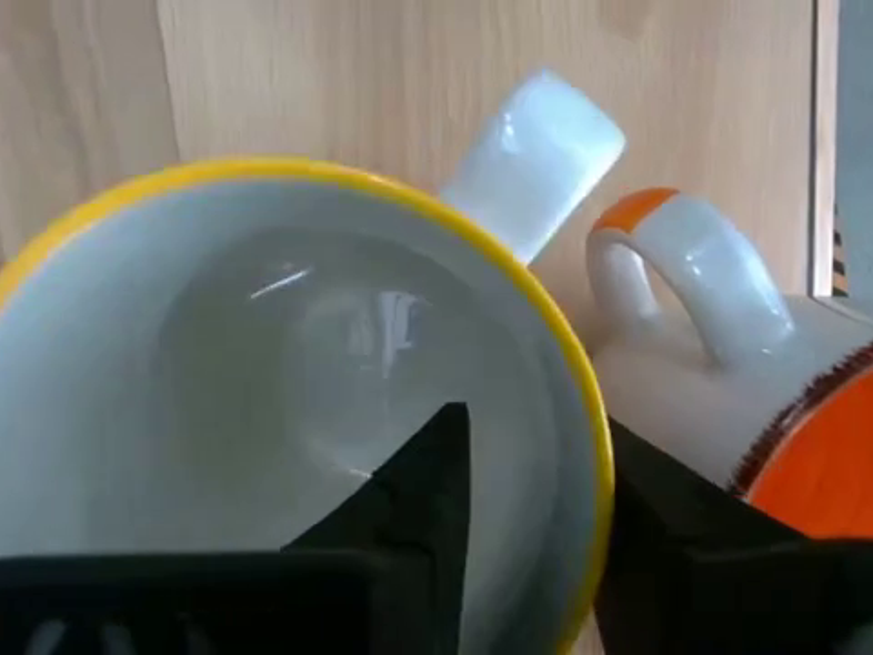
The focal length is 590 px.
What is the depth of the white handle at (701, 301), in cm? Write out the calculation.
True span ≈ 3.8 cm
Endpoints: (610, 210), (754, 354)
Span in pixels = √((754 − 610)² + (354 − 210)²) = 204 px
Distance = focal length × true span / span in pixels = 590 × 3.8 / 204 = 11.0 cm
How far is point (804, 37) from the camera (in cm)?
18.5
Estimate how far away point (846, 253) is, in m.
1.177
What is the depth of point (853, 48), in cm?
110.8
